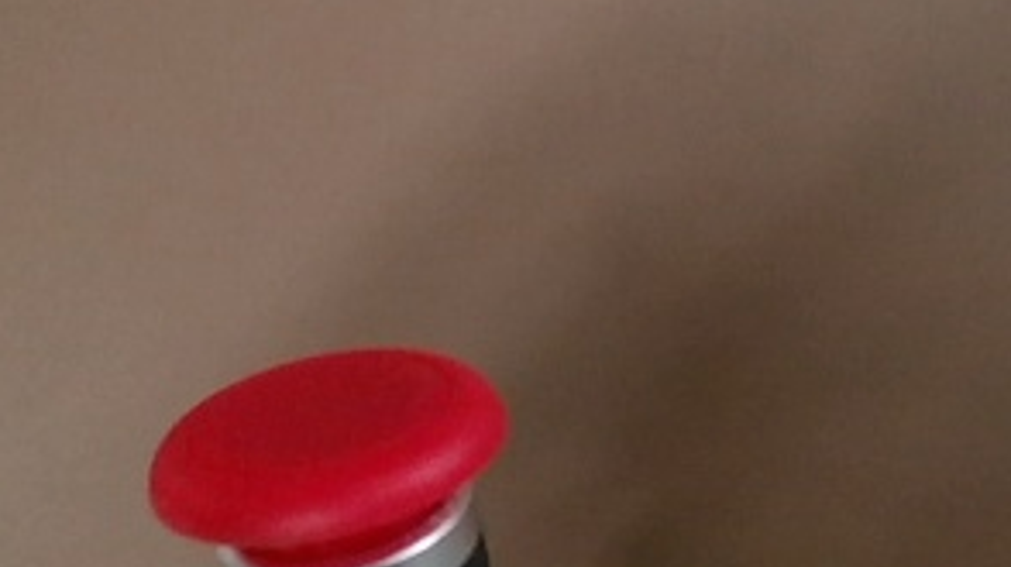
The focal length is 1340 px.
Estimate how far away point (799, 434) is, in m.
0.404
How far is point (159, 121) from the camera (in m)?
0.410
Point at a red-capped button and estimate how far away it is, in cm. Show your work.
Location: (318, 465)
Opposite edges: (157, 507), (507, 419)
Apparent span = sqrt((507 - 157)**2 + (507 - 419)**2) = 361 px
Real span ~ 3.9 cm
Depth = focal length * real span / apparent span = 1340 * 3.9 / 361 = 14.5 cm
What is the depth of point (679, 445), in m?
0.410
